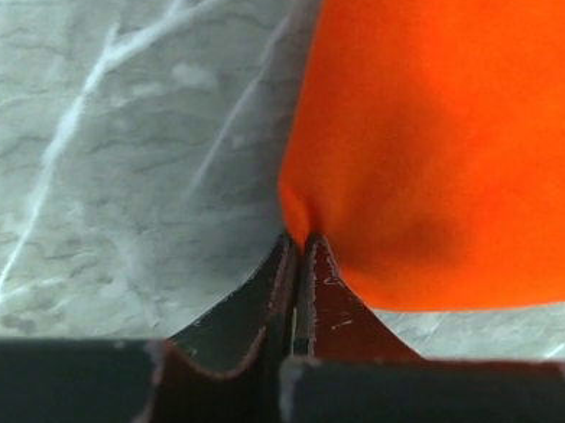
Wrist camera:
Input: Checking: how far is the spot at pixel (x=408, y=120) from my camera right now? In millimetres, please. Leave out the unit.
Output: 131
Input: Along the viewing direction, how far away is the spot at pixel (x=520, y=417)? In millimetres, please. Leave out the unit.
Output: 31
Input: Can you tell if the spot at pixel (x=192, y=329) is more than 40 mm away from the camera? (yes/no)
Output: Yes
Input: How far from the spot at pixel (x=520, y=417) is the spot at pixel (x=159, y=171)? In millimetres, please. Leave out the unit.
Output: 108
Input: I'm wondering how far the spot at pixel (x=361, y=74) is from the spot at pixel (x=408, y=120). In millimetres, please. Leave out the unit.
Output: 17
